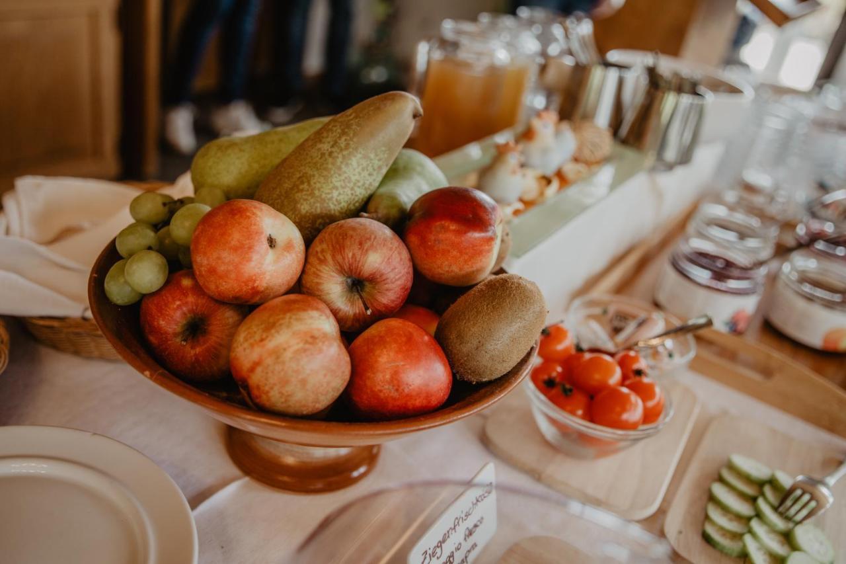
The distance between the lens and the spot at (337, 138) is 618 mm.
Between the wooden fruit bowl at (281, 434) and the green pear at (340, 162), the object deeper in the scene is the green pear.
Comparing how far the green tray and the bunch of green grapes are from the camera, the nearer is the bunch of green grapes.
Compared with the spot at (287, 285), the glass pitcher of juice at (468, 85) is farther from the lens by 505 mm.
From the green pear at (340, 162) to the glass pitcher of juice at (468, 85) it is 495 mm.
